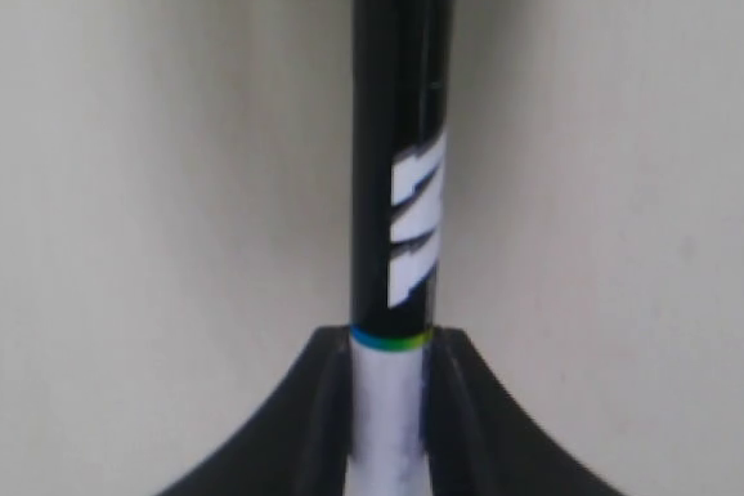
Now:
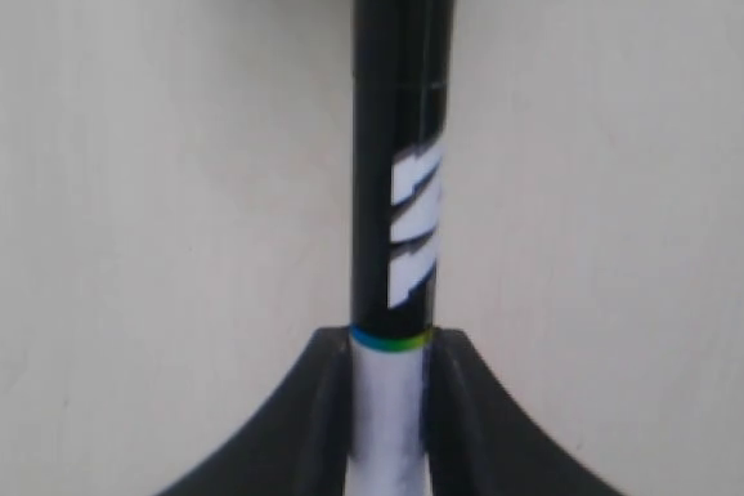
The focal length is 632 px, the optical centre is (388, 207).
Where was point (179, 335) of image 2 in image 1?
[125, 65]
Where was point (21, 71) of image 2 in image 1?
out of view
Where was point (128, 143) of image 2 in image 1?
out of view
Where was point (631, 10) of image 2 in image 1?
out of view
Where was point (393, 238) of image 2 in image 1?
moved
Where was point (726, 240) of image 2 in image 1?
out of view
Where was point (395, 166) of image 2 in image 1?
moved
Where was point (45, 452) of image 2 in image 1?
out of view
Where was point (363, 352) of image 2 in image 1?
moved
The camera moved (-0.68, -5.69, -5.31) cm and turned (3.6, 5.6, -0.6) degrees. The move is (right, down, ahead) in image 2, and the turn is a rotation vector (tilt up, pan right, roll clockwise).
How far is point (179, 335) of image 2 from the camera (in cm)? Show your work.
Same point in image 1: (125, 65)
Lens distortion: small
With the camera's turn undone = (125, 65) rotated by (-3.6, -5.6, 0.6) degrees = (54, 97)
Shift in y = 97 − 335 = -238 px
Pixels from centre = 97 − 207 = -110 px
Depth = (focal length × move down − pixels from centre × move ahead) ÷ shift = (632 × (-5.69) − (-110) × (-5.31)) ÷ (-238) = (-3596.08 − 584.1) ÷ (-238) = -4180.18 ÷ (-238) = 17.6 cm
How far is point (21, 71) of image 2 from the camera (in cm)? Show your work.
Same point in image 1: out of view, so can't triangulate
Depth ≈ 14.9 cm
